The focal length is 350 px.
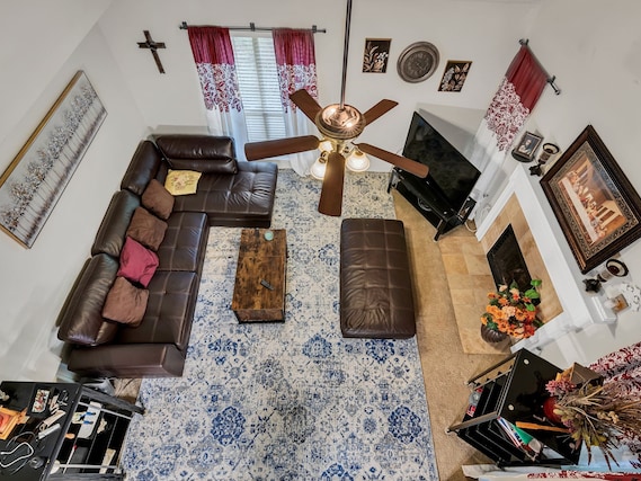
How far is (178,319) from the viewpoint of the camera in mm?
3461

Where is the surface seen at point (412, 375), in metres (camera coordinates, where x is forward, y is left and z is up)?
(3.51, -0.94, -1.37)

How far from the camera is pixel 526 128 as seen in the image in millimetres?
3583

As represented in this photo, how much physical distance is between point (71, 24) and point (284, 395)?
139 inches

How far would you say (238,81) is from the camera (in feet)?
13.6

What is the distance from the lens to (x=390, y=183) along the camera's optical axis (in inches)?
192

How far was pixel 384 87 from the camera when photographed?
4.09m

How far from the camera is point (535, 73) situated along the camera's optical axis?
3302 millimetres

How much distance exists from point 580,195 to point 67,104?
439cm

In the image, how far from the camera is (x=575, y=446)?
2.13 m

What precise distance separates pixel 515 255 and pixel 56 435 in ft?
13.6

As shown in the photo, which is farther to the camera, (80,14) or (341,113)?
(80,14)

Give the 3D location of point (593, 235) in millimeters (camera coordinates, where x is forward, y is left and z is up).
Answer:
(2545, -2045, 34)

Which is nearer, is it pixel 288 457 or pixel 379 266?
pixel 288 457

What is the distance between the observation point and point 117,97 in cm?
398

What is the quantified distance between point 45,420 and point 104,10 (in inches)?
129

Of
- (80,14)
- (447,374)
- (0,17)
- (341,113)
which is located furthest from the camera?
(447,374)

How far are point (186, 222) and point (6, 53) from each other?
2219mm

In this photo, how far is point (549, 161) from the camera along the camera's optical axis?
3151 millimetres

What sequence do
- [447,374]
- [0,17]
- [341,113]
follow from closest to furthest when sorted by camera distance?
[341,113] < [0,17] < [447,374]

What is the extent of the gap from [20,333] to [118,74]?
2.86m

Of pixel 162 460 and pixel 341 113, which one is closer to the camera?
pixel 341 113

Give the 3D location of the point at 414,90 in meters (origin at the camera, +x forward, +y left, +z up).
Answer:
(4.12, -1.12, 1.78)
